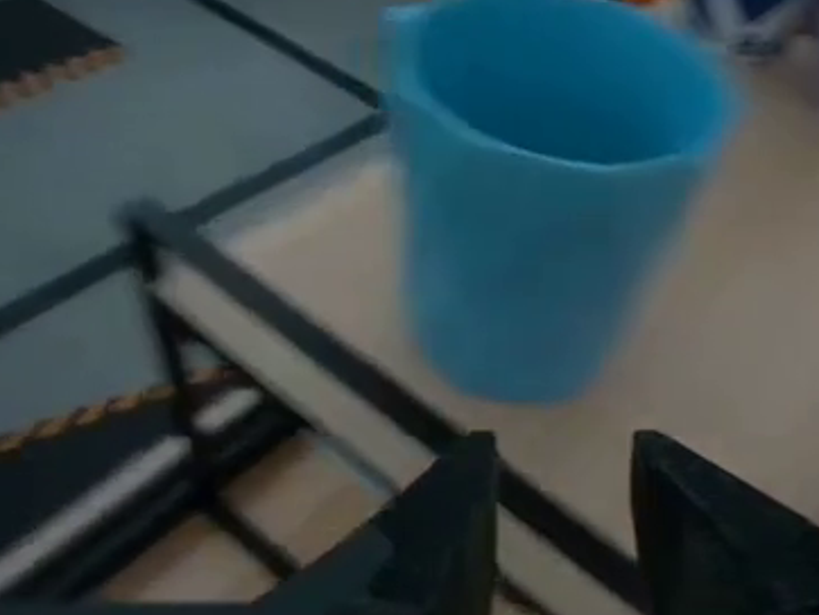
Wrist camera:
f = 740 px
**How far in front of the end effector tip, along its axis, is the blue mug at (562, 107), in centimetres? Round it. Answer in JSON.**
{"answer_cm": 14}

